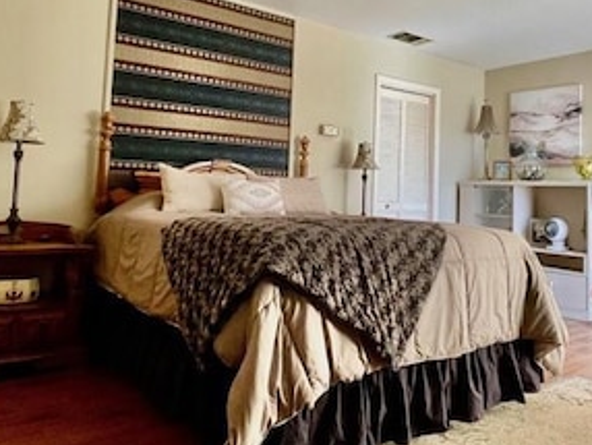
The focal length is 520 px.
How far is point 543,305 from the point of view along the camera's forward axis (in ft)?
8.43

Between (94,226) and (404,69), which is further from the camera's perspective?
(404,69)

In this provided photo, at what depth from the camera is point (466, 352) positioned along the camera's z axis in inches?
92.9

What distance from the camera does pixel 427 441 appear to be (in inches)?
88.6

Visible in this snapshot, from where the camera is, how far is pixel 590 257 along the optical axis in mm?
4360

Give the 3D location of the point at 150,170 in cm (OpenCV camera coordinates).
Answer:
(-101, -40, 378)

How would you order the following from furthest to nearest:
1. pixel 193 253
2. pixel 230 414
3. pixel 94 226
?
pixel 94 226, pixel 193 253, pixel 230 414

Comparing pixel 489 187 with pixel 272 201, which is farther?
pixel 489 187

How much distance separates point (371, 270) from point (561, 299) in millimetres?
3317

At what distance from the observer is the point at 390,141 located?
5.15 metres

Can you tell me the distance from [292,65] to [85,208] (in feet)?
6.57

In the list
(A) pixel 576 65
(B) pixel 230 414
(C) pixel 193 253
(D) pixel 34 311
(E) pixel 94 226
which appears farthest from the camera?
(A) pixel 576 65

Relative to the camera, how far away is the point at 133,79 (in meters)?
3.63

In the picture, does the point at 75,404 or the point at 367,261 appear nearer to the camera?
the point at 367,261

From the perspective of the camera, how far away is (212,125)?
4008mm

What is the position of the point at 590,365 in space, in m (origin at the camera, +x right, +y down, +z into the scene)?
(1.83, 0.86, 3.23)

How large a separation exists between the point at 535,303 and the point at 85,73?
9.96 feet

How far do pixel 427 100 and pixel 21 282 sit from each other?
411 centimetres

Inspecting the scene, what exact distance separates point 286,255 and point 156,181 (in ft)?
6.96

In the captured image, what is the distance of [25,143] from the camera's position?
3.16 m

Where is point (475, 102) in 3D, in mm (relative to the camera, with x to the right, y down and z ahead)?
(2071, -1404, 5749)

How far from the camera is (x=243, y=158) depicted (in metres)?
4.18

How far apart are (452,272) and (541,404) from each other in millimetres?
909
